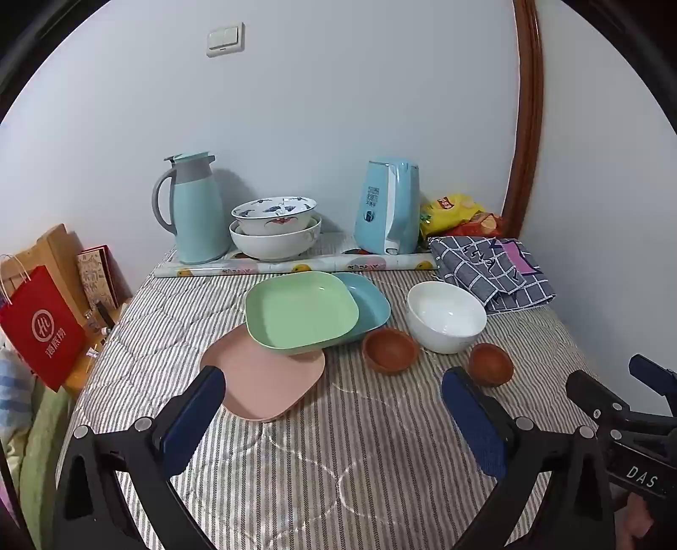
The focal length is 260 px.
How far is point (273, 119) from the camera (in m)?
0.484
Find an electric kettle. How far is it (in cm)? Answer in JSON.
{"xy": [198, 220], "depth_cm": 47.0}
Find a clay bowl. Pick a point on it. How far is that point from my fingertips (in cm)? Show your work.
Where the fingertips would meet: at (334, 362), depth ≈ 13.1 cm
Clay bowl: at (389, 350), depth ≈ 34.4 cm
Ahead = object depth - fingertip depth = 34.4 - 13.1 = 21.3 cm
Right of the fingertips ≈ 7.4 cm
Down from the fingertips ≈ 4.2 cm
Straight-line distance = √(ahead² + right² + down²) = √(21.3² + 7.4² + 4.2²) = 22.9 cm
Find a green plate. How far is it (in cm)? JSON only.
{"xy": [295, 314], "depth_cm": 35.6}
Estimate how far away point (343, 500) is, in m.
0.194
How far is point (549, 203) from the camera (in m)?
0.498
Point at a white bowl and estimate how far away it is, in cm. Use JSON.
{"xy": [445, 317], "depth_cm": 38.0}
